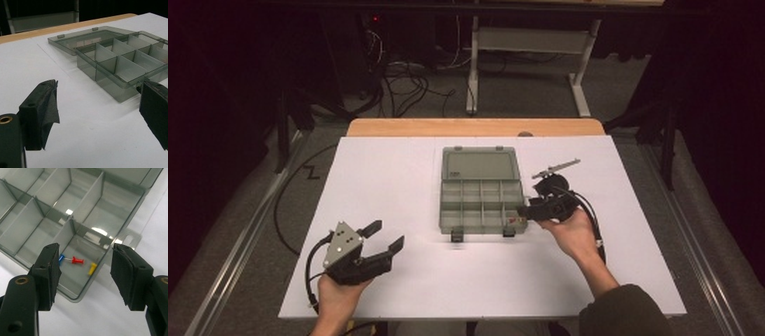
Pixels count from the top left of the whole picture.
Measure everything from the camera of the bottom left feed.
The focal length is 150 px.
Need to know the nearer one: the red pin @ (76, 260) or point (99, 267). Point (99, 267).
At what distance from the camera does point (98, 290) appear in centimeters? 16.8 cm.
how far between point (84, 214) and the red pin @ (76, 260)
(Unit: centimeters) 5.5 cm.
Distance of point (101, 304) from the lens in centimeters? 16.4 cm.
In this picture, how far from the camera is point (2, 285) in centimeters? 17.5 cm.
